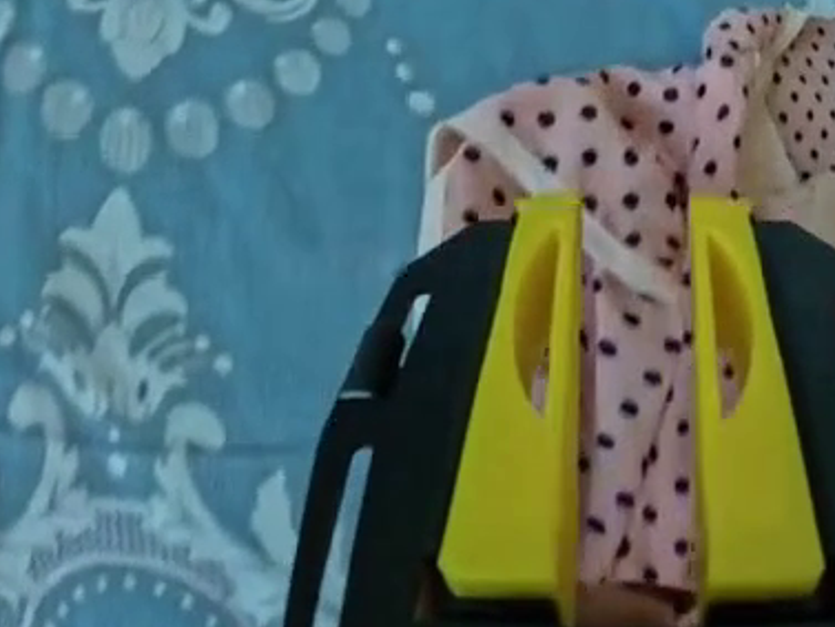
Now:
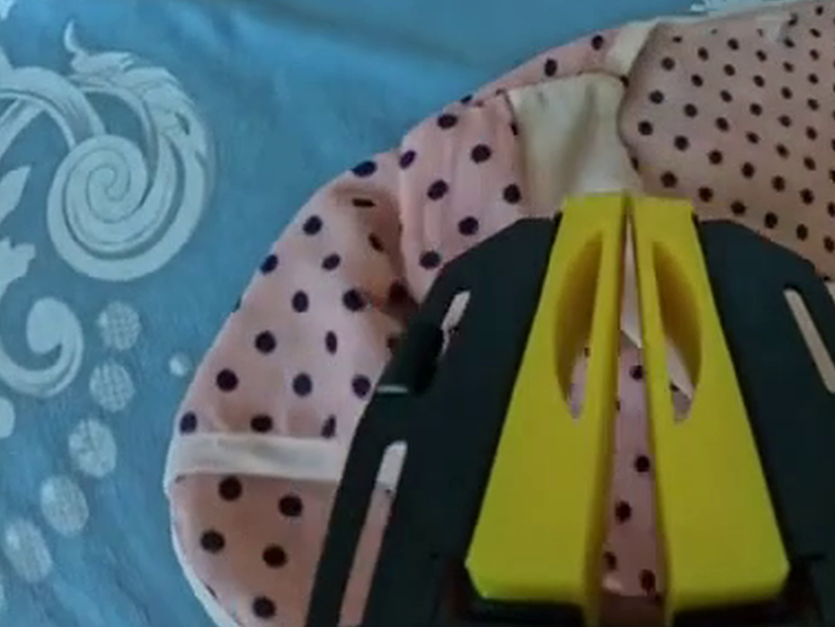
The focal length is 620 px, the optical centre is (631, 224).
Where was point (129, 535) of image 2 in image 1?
[304, 148]
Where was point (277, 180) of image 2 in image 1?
out of view
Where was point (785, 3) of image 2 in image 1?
out of view
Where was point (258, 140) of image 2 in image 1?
out of view
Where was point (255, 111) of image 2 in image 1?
out of view
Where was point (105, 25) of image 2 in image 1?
out of view
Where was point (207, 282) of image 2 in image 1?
out of view
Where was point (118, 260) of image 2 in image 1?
out of view
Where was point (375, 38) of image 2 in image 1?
out of view
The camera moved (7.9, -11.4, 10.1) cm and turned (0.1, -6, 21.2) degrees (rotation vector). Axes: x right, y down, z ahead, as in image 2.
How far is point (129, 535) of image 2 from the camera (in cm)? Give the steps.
In image 1: (304, 148)
Lens distortion: too large to triangulate
Depth ≈ 19.1 cm
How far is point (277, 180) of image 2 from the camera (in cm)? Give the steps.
In image 1: out of view, so can't triangulate
Depth ≈ 28.0 cm
